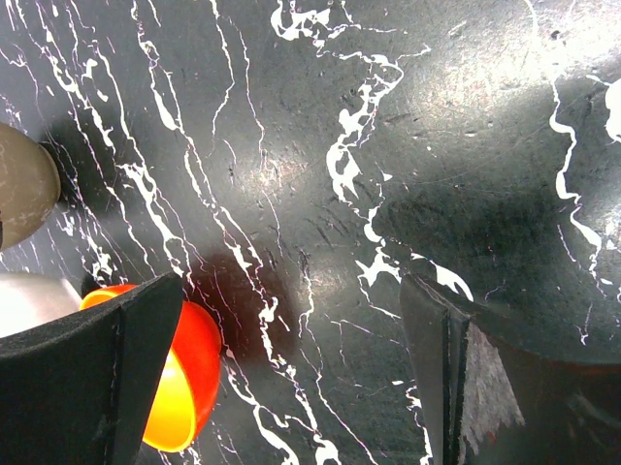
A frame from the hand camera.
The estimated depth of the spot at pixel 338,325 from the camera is 21.1 cm.
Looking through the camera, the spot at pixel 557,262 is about 14.4 cm away.
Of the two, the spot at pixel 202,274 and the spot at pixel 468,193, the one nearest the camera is the spot at pixel 468,193.
